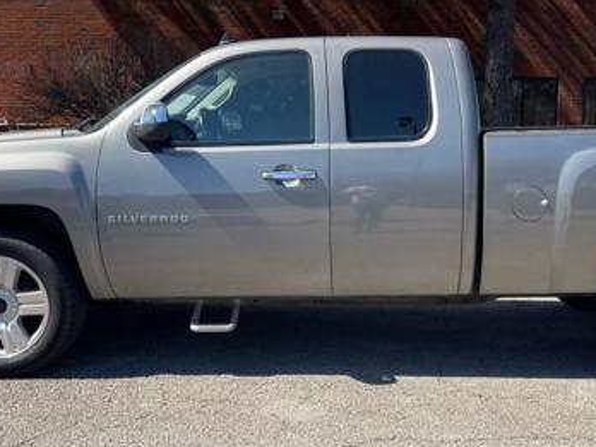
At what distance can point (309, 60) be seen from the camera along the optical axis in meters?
4.99

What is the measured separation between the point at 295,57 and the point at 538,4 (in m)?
15.9

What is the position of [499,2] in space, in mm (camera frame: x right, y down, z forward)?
(3528, -3875, 14596)

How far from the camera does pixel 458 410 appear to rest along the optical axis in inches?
176

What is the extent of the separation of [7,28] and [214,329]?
17.2m

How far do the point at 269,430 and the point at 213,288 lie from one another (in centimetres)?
105

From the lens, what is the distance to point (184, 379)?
5.07 m

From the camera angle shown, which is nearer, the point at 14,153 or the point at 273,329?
the point at 14,153

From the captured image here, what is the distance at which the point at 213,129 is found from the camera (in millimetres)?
4967

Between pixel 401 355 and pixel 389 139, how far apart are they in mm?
1503

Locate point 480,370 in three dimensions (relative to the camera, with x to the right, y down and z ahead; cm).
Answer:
(113, 91, 516)

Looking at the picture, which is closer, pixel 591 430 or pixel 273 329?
pixel 591 430

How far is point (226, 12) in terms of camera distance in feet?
64.3

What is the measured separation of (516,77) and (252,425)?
55.2 feet

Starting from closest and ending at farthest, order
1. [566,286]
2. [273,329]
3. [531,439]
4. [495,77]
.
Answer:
[531,439] < [566,286] < [273,329] < [495,77]

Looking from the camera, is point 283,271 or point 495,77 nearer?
point 283,271

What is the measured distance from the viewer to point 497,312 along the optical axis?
21.9 feet

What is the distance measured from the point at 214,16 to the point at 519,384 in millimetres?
16150

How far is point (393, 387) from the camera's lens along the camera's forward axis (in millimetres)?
4854

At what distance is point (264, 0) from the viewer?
19.5 meters

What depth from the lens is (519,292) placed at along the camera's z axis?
4.91 meters

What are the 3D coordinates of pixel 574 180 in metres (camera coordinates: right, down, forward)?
(1.56, -0.24, 4.67)

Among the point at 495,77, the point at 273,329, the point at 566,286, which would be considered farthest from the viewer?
the point at 495,77
